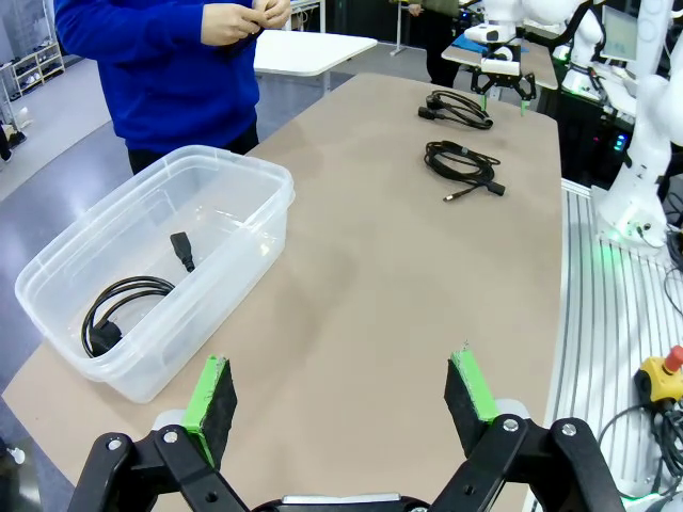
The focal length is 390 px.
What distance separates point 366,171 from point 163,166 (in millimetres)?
348

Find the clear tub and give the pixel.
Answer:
[279,176]

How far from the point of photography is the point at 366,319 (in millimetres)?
453

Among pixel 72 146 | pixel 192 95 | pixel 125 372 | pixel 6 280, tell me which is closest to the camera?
pixel 125 372

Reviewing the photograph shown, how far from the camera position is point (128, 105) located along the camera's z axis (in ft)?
2.059

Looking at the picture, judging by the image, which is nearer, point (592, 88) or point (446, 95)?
point (446, 95)

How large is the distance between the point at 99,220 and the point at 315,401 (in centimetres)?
34.1

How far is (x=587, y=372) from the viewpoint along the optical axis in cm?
54.7

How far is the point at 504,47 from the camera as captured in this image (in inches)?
25.54

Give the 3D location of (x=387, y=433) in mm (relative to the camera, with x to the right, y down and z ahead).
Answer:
(48, 169, 354)

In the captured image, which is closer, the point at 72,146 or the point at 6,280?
the point at 6,280

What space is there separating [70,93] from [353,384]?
5222mm

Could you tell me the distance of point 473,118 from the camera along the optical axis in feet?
2.835

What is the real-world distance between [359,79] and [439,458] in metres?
0.996

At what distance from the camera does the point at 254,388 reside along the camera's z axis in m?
0.386

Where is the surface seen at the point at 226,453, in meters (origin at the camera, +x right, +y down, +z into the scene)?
(-0.109, 0.185, 0.332)

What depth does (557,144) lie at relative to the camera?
80.4 cm

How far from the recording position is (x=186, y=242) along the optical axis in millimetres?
489
